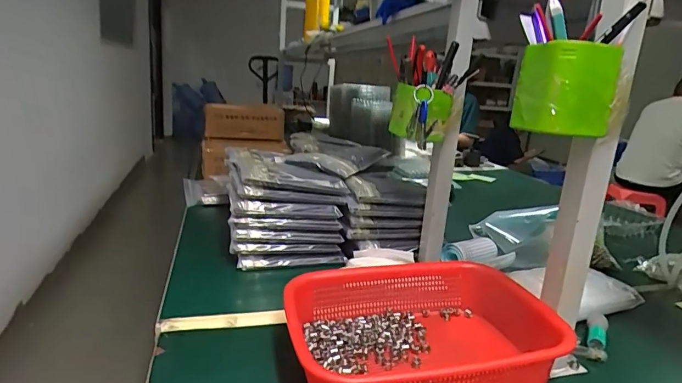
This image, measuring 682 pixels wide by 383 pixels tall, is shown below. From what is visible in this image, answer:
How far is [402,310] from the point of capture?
1.918 feet

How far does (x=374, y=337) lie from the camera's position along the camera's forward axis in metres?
0.517

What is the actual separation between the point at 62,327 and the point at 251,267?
5.576 ft

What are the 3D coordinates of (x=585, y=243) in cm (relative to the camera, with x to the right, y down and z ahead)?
(26.4, 5.7, 46.5)

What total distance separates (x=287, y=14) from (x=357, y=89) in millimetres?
659

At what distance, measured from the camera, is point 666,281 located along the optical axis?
775mm

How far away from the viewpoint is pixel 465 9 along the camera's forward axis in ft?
2.202

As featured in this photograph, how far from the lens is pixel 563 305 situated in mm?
481

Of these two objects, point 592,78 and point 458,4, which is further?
point 458,4

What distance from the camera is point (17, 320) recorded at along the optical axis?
1858 millimetres

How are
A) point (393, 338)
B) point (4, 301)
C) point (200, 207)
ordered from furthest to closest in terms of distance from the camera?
point (4, 301) → point (200, 207) → point (393, 338)

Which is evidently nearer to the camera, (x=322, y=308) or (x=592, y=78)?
(x=592, y=78)

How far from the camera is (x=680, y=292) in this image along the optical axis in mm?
743

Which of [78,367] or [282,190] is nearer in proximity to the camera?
[282,190]

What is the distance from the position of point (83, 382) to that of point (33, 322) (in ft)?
1.132

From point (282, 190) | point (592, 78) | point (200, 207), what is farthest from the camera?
point (200, 207)

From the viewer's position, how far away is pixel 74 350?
1.906 metres

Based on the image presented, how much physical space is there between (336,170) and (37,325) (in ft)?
5.948

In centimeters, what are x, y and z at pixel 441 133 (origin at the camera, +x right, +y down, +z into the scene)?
(16.2, -9.3, 69.3)

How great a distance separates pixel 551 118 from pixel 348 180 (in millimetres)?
449

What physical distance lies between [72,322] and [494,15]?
213.3 centimetres

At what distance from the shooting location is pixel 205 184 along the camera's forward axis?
1173mm

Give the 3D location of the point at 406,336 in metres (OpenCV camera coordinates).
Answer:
(0.079, 0.175, 0.519)
